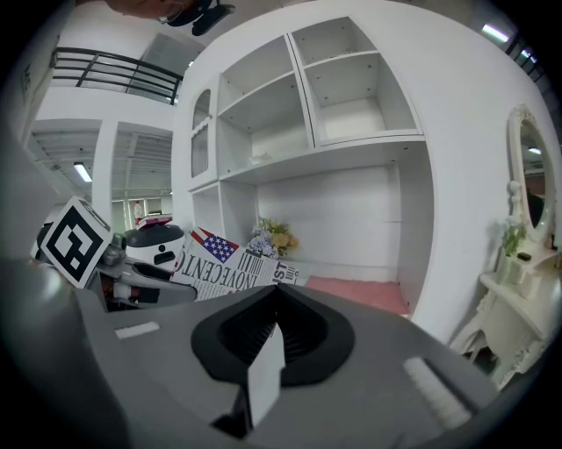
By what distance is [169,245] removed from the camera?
834 mm

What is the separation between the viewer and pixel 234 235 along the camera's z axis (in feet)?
1.946

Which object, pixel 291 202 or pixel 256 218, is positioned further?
pixel 256 218

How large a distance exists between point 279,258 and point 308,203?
33.7cm

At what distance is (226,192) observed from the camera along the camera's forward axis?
558 mm

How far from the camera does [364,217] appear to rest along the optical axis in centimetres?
49.1

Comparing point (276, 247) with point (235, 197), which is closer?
point (276, 247)

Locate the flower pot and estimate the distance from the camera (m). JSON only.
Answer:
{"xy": [270, 238], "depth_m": 0.553}

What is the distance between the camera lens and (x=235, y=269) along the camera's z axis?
0.675 feet

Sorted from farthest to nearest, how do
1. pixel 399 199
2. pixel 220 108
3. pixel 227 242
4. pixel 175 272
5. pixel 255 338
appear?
1. pixel 220 108
2. pixel 399 199
3. pixel 227 242
4. pixel 175 272
5. pixel 255 338

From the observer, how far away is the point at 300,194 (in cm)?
61.1

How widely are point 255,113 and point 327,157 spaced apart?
1.419 ft

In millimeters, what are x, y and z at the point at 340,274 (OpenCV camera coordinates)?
(280, 250, 562)

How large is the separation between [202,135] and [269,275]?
717 millimetres

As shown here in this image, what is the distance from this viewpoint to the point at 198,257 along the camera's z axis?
0.171 metres

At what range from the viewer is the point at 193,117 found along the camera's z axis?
0.574 m

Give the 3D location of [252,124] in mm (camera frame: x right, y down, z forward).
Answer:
(-145, -509, 603)

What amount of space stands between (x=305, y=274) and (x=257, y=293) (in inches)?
24.22
